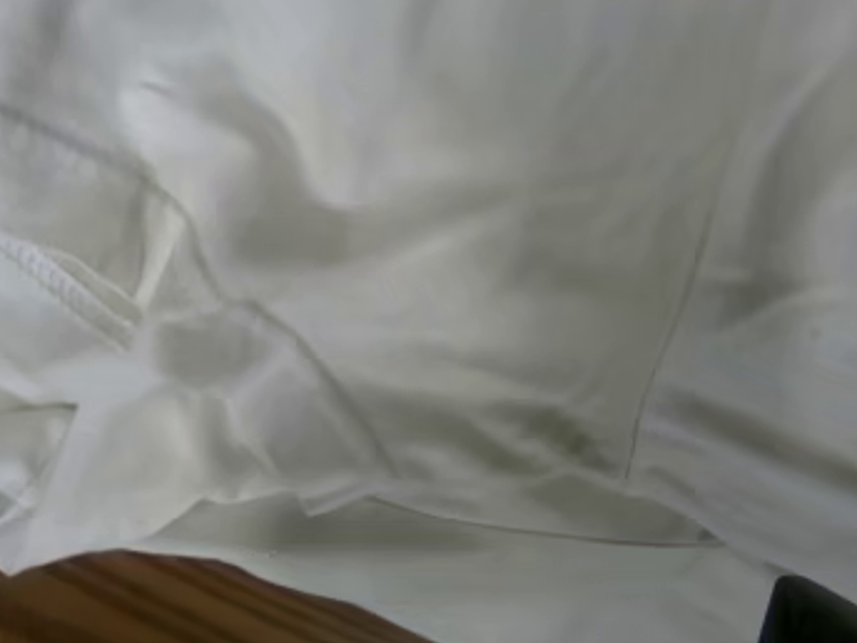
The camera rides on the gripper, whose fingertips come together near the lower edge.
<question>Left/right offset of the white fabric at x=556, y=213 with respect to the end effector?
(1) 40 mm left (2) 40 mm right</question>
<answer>(2)</answer>
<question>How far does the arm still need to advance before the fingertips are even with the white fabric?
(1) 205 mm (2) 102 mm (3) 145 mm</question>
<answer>(2)</answer>
